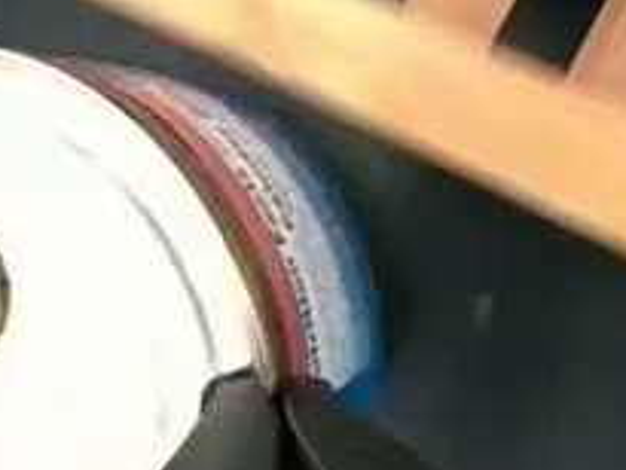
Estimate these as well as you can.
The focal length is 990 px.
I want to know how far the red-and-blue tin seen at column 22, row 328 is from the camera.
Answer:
4.6 inches
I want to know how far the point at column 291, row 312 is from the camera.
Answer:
4.8 inches
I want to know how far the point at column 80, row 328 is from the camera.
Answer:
4.5 inches
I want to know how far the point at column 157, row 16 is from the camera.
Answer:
6.1 inches
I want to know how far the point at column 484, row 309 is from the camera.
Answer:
6.5 inches
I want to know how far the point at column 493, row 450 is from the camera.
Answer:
6.6 inches
